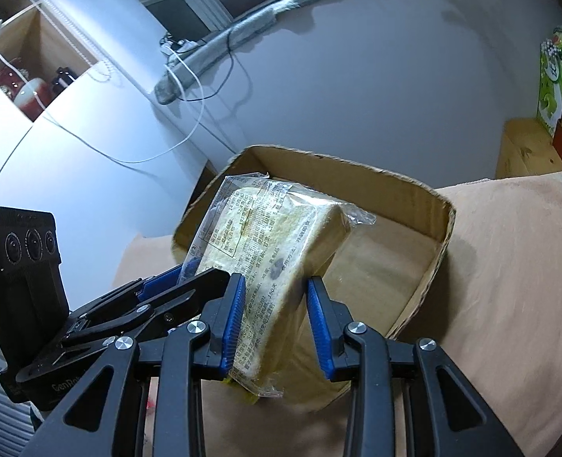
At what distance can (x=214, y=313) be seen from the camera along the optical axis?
3.44 inches

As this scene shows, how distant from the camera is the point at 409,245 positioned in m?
0.190

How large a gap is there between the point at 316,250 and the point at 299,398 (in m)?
0.152

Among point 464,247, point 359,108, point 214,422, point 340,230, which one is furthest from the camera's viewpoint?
point 359,108

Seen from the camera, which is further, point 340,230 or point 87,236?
point 87,236

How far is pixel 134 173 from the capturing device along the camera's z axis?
0.549 metres

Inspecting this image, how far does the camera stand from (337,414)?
15.1 centimetres

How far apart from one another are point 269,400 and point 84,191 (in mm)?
563

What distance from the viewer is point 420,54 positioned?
1.175ft

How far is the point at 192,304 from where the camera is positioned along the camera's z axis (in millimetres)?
111

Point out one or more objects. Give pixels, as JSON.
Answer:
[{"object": "box", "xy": [439, 247]}]

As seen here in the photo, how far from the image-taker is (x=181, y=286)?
0.112m

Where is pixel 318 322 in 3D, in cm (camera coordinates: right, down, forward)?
(1.5, 3.7, 9.0)

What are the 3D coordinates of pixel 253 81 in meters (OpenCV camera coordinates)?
(-0.067, -0.365, 0.519)

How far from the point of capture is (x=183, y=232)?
288 mm

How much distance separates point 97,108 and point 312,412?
0.747 m

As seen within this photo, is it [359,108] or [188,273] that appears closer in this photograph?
[188,273]

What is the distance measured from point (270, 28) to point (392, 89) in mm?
313
